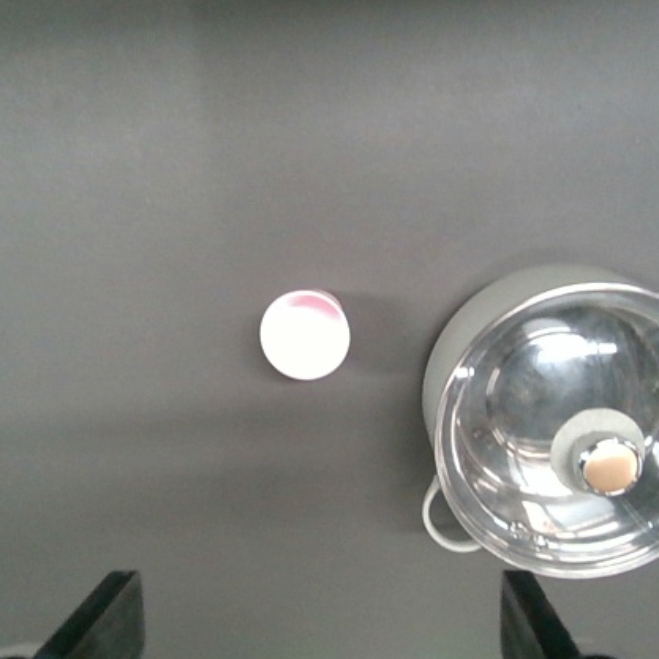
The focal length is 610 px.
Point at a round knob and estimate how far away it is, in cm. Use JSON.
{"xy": [612, 465], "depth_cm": 42.5}
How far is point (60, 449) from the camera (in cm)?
64.9
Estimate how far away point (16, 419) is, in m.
0.643
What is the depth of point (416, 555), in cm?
66.3
